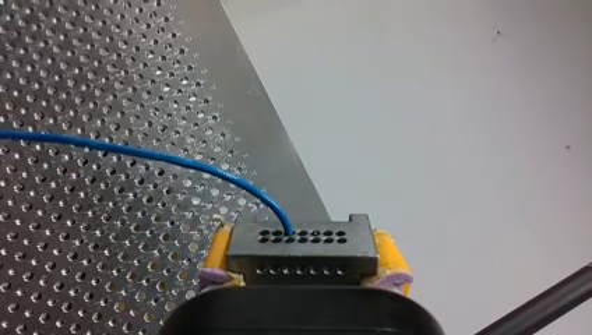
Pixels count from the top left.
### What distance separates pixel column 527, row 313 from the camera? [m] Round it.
about 0.46 m

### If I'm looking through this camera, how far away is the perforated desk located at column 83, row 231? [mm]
about 392 mm

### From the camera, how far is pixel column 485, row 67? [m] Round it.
about 1.26 m

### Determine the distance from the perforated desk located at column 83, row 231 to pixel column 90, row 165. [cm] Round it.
about 6 cm

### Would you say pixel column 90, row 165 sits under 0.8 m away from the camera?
yes

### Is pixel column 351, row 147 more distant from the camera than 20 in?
yes

